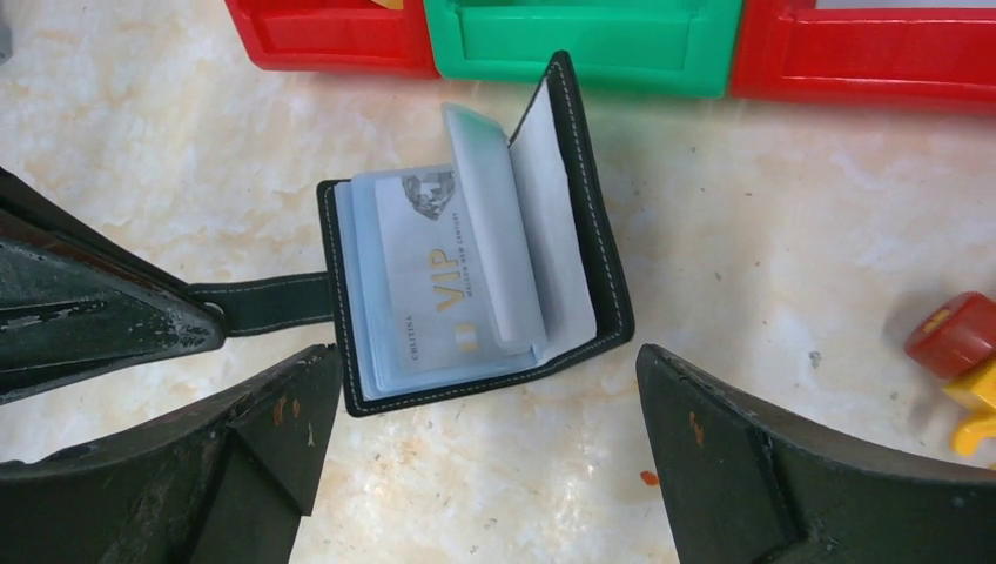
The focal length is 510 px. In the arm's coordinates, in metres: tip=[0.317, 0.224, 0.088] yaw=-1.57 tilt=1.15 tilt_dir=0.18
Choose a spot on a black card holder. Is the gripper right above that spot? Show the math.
Black card holder: at (599, 255)
Spot straight below the gripper: (539, 370)
Error right in the picture ≈ 0.033 m
Error up in the picture ≈ 0.030 m
Picture right, in the arm's axes = (cos(yaw), sin(yaw)) = (cos(-1.57), sin(-1.57)) = (0.001, -1.000)
Picture up, in the arm's axes = (-sin(yaw), cos(yaw)) = (1.000, 0.001)
Move = error right × picture right + error up × picture up = 0.033 × (0.001, -1.000) + 0.030 × (1.000, 0.001) = (0.030, -0.033) m
Goal = tip + move = (0.317, 0.224) + (0.030, -0.033) = (0.347, 0.191) m
Length of the move = √(0.030² + (-0.033)²) = 0.045 m
Lined up (within 0.02 m)? 0.045 ≥ 0.02, so no
